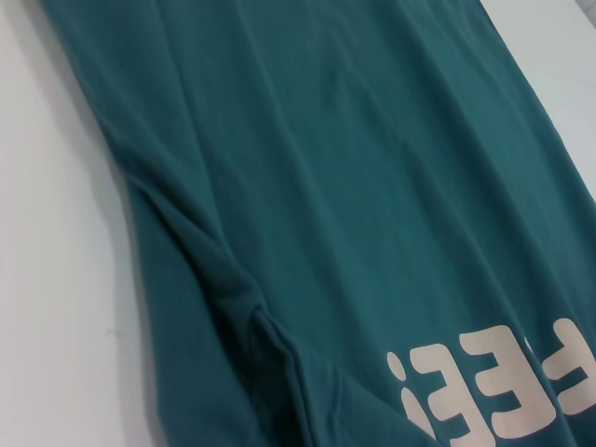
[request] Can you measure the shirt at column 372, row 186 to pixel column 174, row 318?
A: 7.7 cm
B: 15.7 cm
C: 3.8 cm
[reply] B
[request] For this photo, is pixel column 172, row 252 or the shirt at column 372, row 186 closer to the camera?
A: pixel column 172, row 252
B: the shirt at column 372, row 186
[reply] A
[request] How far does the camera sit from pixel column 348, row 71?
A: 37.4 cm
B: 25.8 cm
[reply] A
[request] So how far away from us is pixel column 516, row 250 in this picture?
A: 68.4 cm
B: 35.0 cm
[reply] B
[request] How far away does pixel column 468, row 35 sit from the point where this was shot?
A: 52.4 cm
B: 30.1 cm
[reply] A
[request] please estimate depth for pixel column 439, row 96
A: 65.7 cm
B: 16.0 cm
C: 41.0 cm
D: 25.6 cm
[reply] C
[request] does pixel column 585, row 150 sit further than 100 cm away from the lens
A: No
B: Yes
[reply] A
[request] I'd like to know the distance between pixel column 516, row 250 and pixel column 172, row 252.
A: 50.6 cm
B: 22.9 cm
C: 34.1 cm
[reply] B
